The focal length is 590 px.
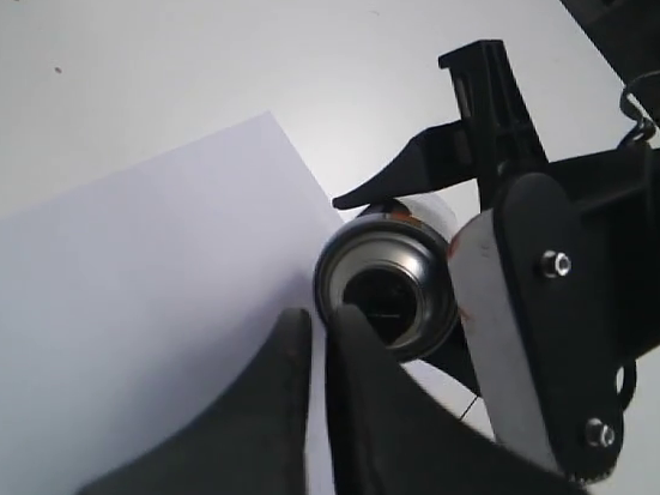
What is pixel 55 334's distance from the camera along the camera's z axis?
288mm

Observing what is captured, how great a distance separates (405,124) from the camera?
0.46 m

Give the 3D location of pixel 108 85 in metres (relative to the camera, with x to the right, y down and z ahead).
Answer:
(-0.132, -0.096, 0.345)

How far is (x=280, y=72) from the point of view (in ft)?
1.35

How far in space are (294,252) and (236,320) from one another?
59 millimetres

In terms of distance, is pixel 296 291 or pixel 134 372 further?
pixel 296 291

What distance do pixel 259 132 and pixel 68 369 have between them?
18.5cm

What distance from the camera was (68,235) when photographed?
30.6cm

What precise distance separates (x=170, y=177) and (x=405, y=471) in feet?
1.01

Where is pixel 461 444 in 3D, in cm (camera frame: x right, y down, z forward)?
(1.5, 2.3, 7.0)

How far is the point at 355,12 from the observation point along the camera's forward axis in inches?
18.60

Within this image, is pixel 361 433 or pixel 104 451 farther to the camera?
pixel 104 451

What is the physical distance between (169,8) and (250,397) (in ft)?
1.20

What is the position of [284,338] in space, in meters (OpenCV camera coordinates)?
(-0.008, 0.015, 0.101)

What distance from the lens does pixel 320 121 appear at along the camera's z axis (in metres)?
0.41

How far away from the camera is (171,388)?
0.31m

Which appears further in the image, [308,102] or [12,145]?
[308,102]

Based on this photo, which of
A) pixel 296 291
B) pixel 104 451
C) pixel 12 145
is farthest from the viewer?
pixel 296 291

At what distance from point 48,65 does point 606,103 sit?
527mm

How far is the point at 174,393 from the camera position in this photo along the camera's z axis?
0.31 meters

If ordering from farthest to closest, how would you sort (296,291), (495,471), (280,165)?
(280,165), (296,291), (495,471)

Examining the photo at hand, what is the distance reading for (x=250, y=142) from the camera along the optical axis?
1.249 ft
